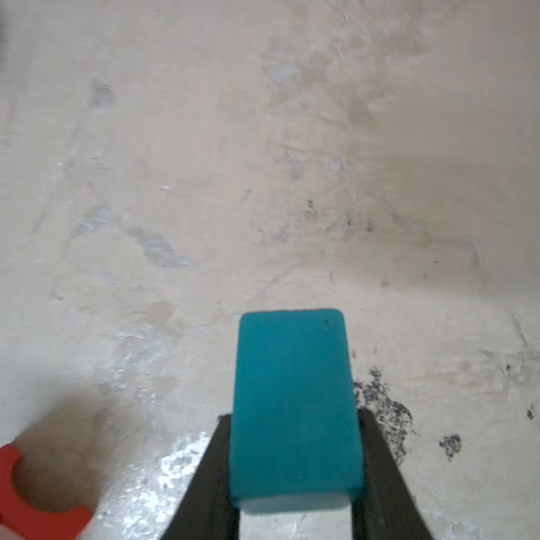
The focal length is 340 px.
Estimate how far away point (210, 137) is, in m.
0.201
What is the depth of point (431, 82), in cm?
20.5
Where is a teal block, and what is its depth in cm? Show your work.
Position in the image: (296, 458)
Edges: (233, 413), (355, 408)
Size in the image = sqrt((355 - 233)^2 + (413 - 408)^2) = 122 px
Physical size ≈ 2.9 cm
Distance = focal length * physical size / size in the image = 340 * 2.9 / 122 = 8.1 cm
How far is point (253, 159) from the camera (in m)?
0.200
